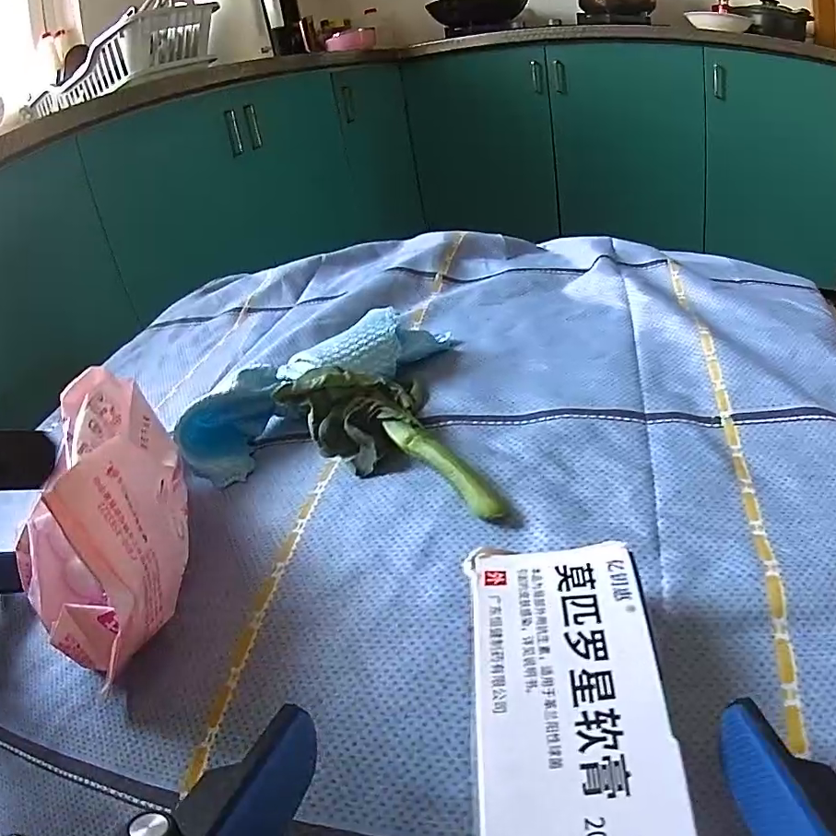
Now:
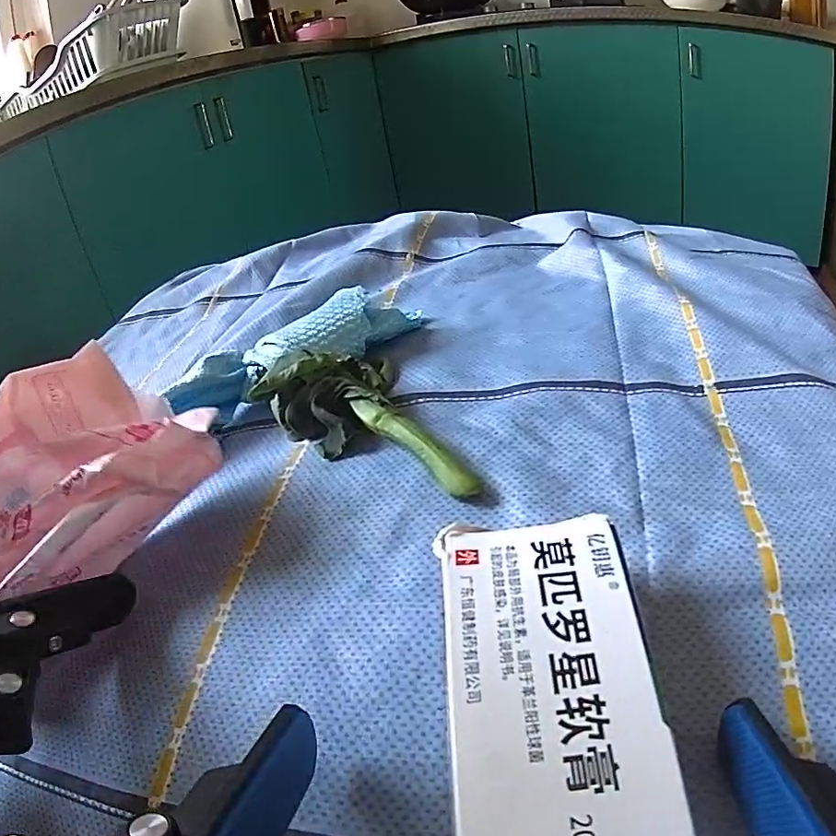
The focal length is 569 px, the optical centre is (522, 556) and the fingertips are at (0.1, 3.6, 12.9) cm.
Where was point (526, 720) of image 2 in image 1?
[547, 730]
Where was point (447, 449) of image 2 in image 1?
[475, 472]
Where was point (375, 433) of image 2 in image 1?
[406, 453]
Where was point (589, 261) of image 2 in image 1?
[613, 288]
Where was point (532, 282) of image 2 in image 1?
[557, 308]
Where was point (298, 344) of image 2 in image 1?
[331, 362]
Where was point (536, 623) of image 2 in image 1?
[559, 642]
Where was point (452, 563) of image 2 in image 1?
[481, 583]
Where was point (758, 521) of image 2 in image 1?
[767, 550]
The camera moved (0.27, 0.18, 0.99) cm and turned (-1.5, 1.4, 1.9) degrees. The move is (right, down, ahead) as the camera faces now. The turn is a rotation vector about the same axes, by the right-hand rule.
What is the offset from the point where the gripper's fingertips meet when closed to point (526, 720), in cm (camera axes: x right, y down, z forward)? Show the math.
In image 1: (547, 730)
Lens distortion: too large to triangulate
Estimated depth ≈ 9.9 cm
Right of the camera = (x - centre x) * depth / focal length = (526 - 522) * 9.9 / 569 = 0.1 cm
Down from the camera = (y - centre y) * depth / focal length = (720 - 556) * 9.9 / 569 = 2.9 cm
From the fingertips = (right, down, depth) - fingertips = (0.1, 2.9, 9.9) - (0.1, 3.6, 12.9) = (0.0, -0.7, -3.0) cm
Is that point where the fingertips would close? maybe
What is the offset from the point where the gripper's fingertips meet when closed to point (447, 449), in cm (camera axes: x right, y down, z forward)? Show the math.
In image 1: (475, 472)
Lens distortion: too large to triangulate
Estimated depth ≈ 18.8 cm
Right of the camera = (x - centre x) * depth / focal length = (447 - 522) * 18.8 / 569 = -2.5 cm
Down from the camera = (y - centre y) * depth / focal length = (449 - 556) * 18.8 / 569 = -3.5 cm
From the fingertips = (right, down, depth) - fingertips = (-2.5, -3.5, 18.8) - (0.1, 3.6, 12.9) = (-2.6, -7.1, 5.9) cm
Is that point where the fingertips would close? no
